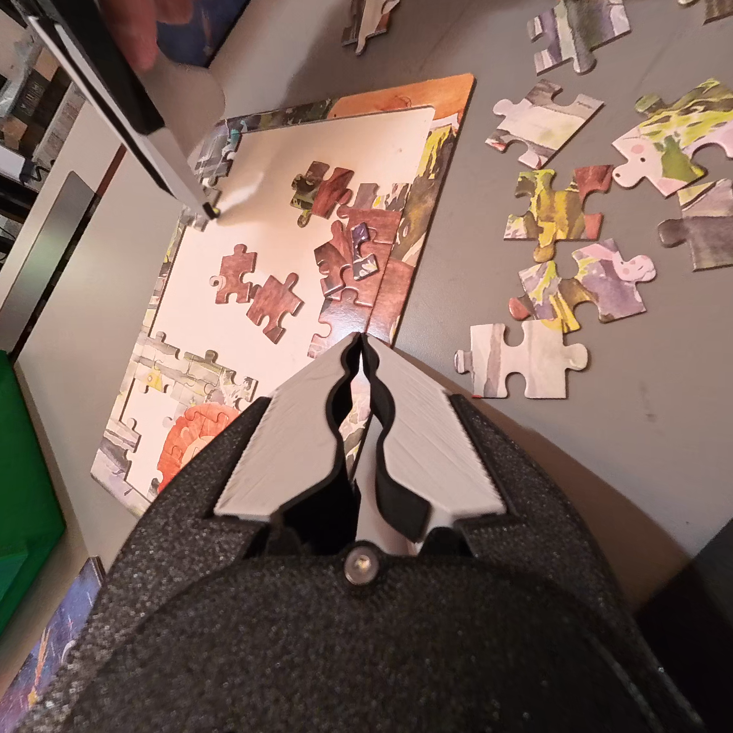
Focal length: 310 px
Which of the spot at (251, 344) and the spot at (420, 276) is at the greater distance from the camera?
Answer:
the spot at (251, 344)
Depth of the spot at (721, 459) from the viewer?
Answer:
9.5 cm
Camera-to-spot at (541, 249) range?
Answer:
12.8 cm
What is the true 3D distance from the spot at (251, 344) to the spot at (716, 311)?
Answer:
20.9 cm
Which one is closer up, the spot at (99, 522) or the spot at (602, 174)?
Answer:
the spot at (602, 174)
